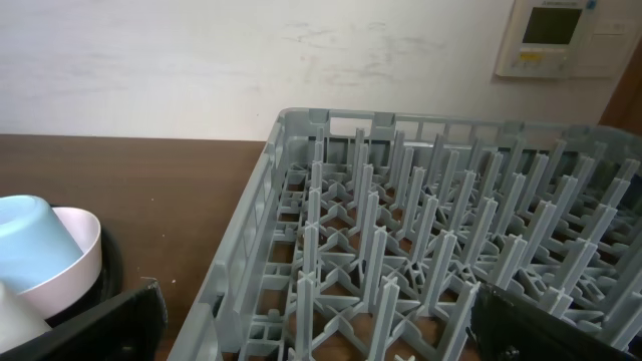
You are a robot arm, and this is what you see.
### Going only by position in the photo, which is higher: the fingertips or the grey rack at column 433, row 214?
The grey rack at column 433, row 214.

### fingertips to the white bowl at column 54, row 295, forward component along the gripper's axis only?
Approx. 13.1 cm.

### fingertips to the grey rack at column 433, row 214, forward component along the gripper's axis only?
Approx. 18.7 cm.

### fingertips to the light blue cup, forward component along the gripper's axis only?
Approx. 14.3 cm.

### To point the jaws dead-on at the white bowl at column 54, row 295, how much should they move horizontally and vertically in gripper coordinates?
Left: 22.1 cm, down: 12.9 cm.

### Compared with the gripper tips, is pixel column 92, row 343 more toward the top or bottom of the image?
Bottom.

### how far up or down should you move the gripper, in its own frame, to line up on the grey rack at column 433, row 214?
Down: 8.1 cm.

